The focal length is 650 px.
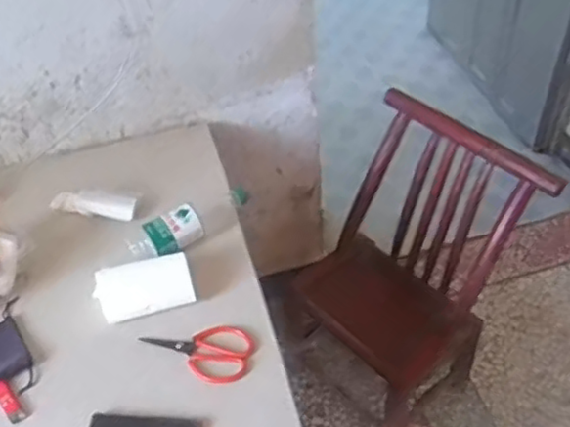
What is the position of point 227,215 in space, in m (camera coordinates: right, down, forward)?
(-0.098, 0.009, 1.134)

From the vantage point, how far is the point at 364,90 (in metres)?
2.230

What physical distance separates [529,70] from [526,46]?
0.066 metres

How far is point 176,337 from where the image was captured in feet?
3.225

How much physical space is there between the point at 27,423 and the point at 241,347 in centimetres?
32.6

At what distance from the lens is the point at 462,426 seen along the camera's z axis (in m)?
1.414

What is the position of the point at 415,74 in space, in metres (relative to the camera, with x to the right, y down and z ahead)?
(0.425, -0.436, 2.226)

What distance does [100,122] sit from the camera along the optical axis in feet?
4.191

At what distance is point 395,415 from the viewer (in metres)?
1.439

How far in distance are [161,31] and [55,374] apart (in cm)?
61.4

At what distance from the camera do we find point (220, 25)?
1217mm

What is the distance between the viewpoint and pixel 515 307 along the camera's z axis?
1.625m

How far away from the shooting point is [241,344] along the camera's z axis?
0.968 meters

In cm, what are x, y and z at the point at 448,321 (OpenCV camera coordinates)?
(33.6, 22.6, 131.8)

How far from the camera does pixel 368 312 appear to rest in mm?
1348
